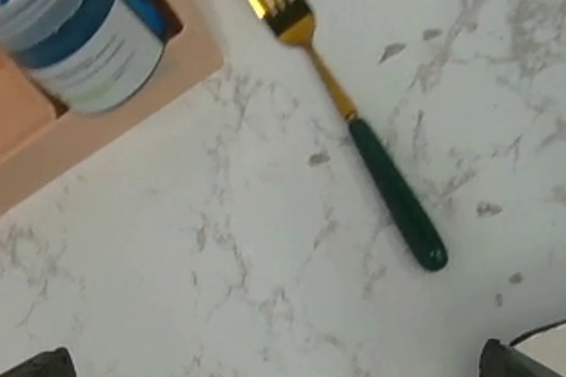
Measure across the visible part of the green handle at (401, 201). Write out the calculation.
Real span ≈ 8.2 cm
Edge pixels: (355, 118), (439, 269)
Span in pixels = √((439 - 355)² + (269 - 118)²) = 173 px
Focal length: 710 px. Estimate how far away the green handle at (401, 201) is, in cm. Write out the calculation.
Distance = focal length × real span / span in pixels = 710 × 8.2 / 173 = 33.7 cm
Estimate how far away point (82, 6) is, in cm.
29.3
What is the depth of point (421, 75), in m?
0.34
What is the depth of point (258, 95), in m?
0.37
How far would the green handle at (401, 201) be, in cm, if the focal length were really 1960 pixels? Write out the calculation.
Distance = focal length × real span / span in pixels = 1960 × 8.2 / 173 = 92.9 cm
